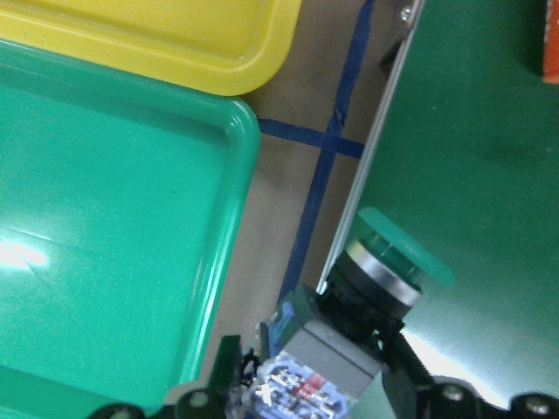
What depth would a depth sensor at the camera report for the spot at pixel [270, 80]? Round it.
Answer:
about 10 in
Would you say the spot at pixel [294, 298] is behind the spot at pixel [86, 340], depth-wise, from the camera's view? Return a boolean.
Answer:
false
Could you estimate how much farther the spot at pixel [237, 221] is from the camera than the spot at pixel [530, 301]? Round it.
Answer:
about 2 in
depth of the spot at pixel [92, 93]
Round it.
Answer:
about 10 in
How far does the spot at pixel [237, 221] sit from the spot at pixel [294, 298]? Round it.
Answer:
about 4 in
